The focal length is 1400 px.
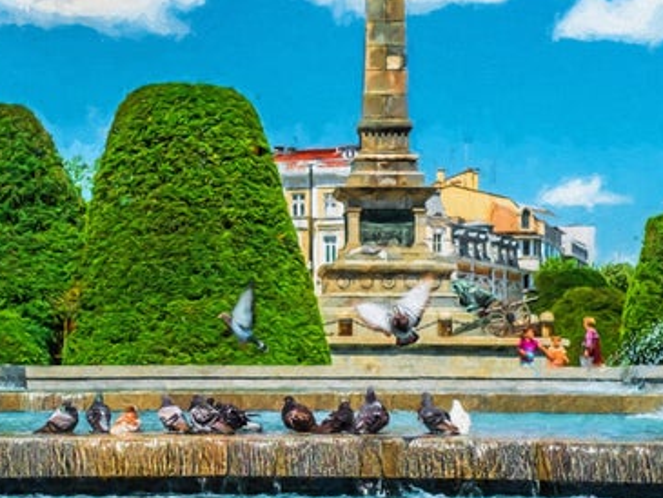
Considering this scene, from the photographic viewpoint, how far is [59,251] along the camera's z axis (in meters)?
27.1

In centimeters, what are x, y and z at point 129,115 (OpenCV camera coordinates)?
(-376, -249, 2603)

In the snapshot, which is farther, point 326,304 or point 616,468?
point 326,304

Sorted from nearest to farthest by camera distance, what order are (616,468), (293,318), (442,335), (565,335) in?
(616,468), (293,318), (442,335), (565,335)

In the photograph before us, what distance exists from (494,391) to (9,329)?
1221cm

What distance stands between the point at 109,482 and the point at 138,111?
59.8 ft

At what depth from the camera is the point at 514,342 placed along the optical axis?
32.2 m

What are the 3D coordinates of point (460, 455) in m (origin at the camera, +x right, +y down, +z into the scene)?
(0.75, 1.20, 8.22)

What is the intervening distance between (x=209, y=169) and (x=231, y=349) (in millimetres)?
3607

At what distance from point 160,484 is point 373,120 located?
2822 cm

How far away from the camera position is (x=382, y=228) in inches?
1403

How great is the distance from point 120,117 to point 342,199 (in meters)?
10.3

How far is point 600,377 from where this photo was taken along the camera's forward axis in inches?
917

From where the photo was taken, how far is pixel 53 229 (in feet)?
89.1

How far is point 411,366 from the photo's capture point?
75.3 ft

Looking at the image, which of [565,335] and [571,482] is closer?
[571,482]

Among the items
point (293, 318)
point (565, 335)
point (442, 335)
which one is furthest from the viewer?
point (565, 335)

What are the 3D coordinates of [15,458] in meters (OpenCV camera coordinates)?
(-1.86, 1.23, 8.19)

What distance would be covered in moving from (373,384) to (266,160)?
751 centimetres

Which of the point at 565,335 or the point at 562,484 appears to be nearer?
the point at 562,484

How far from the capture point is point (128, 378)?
20.3m

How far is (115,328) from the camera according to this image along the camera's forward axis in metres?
24.1

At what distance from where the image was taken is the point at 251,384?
2044 cm
